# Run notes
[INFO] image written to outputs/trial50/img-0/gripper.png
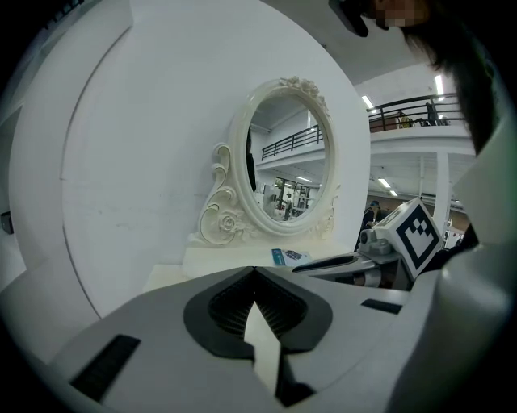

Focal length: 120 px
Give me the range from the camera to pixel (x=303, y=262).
Approximately 37 cm.

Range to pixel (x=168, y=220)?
About 35 cm.

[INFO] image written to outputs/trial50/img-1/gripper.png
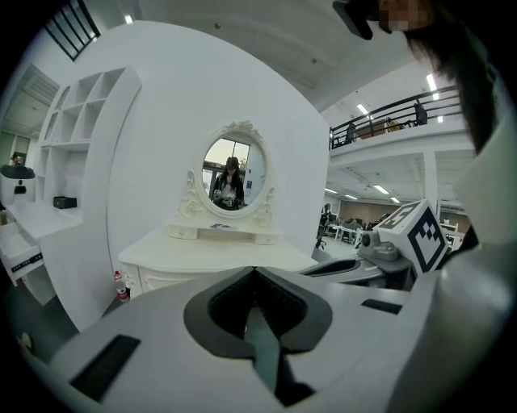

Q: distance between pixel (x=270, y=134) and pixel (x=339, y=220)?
Approximately 678 cm.

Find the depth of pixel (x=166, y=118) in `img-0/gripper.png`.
I'd estimate 29 cm.

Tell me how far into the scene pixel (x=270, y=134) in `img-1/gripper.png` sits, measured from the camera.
Approximately 88 cm.

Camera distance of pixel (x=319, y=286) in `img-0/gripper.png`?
Around 6 cm.

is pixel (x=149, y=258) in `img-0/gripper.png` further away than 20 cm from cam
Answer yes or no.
yes

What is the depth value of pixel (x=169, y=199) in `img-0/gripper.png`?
About 35 cm from the camera.

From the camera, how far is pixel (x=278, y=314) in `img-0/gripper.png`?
Close to 7 cm.

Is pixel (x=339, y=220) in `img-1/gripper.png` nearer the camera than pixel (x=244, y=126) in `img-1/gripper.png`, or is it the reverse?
Looks like pixel (x=244, y=126) in `img-1/gripper.png`.

